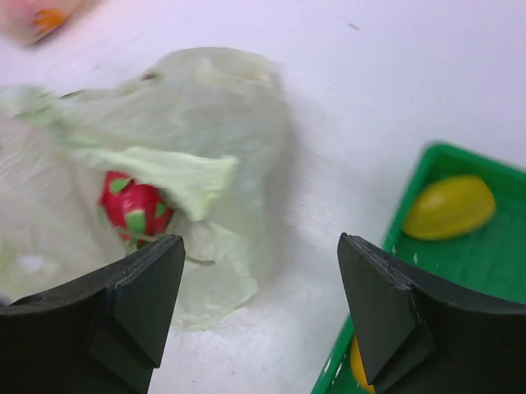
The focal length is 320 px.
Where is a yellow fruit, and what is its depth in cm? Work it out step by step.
Location: (450, 206)
Opposite edges: (436, 181), (456, 237)
Size in the image = √((456 - 436)² + (237 - 181)²) = 59 px
True size ≈ 6.5 cm
Distance from the camera = focal length × true size / size in the image = 320 × 6.5 / 59 = 35.3 cm
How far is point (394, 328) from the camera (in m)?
0.087
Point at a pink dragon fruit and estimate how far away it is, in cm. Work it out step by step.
Location: (131, 205)
Opposite edges: (100, 197), (166, 227)
Size in the image = √((166 - 100)² + (227 - 197)²) = 72 px
True size ≈ 9.2 cm
Distance from the camera = focal length × true size / size in the image = 320 × 9.2 / 72 = 40.9 cm
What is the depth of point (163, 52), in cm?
52.9
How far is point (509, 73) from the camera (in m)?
0.392
